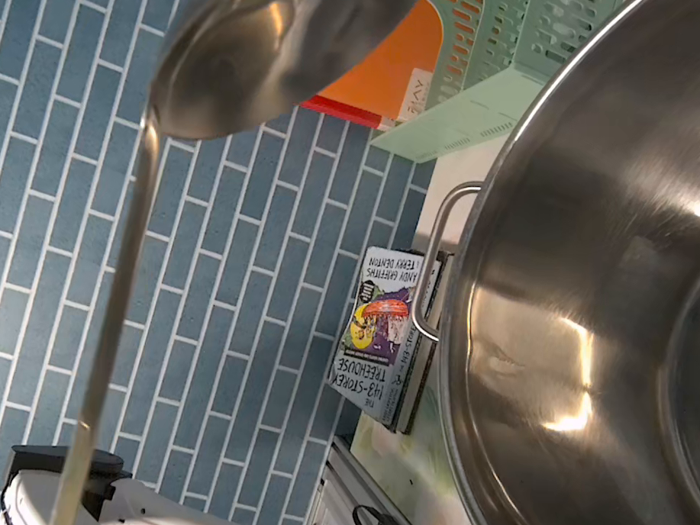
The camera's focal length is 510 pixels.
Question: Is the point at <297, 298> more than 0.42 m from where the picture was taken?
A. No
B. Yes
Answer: B

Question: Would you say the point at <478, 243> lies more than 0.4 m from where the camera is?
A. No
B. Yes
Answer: A

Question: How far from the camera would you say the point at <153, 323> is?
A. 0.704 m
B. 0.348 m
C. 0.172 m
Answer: A

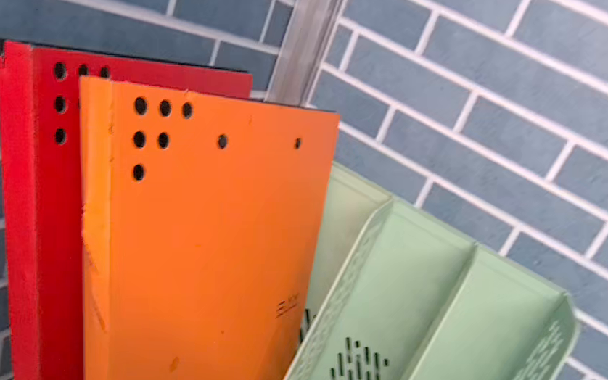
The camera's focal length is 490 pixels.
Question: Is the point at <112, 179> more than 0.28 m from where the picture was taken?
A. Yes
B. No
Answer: B

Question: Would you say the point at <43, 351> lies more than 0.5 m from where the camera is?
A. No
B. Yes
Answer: A

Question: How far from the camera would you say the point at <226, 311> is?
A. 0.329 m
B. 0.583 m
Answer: A

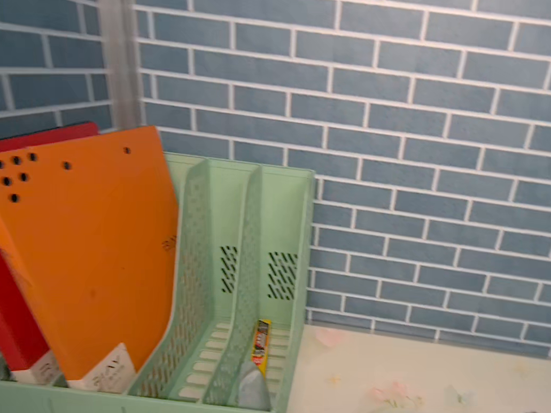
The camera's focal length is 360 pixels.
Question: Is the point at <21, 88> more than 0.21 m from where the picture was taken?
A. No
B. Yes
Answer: B

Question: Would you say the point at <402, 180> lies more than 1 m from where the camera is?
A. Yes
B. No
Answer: B

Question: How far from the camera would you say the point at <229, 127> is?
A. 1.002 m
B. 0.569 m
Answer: B

